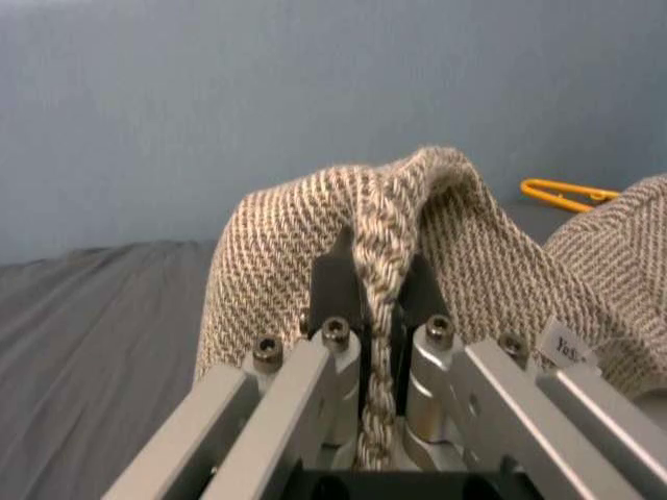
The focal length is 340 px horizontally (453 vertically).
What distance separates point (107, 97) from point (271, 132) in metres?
0.28

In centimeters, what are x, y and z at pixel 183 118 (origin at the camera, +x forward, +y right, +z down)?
(59.0, -25.6, -17.8)

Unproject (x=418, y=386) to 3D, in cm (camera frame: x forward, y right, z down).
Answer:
(9.4, 2.5, 2.8)

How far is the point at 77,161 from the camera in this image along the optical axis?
0.62 metres

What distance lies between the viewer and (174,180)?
63.1 centimetres

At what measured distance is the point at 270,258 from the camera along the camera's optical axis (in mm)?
145

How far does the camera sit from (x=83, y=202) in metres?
0.65

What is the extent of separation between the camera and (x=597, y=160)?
0.62 meters

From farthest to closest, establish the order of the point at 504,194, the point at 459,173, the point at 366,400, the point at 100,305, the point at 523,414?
the point at 504,194, the point at 100,305, the point at 459,173, the point at 366,400, the point at 523,414

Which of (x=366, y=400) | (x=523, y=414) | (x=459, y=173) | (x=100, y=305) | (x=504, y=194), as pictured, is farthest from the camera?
(x=504, y=194)

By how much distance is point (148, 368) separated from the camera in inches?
15.75

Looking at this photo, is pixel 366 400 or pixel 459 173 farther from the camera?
pixel 459 173

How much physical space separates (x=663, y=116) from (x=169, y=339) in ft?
2.81

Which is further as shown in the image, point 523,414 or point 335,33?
point 335,33

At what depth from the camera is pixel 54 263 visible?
24.53 inches

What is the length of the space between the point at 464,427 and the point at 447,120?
0.58 metres

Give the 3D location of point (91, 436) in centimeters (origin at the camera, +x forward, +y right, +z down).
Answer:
(34.2, -24.3, 14.0)

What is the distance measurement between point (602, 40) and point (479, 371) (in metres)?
0.69

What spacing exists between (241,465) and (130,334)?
464 millimetres

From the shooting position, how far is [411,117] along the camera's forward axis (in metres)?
0.59

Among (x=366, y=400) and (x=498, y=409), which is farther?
(x=366, y=400)

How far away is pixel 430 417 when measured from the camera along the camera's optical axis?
0.09 metres

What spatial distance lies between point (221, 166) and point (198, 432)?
60.2 centimetres
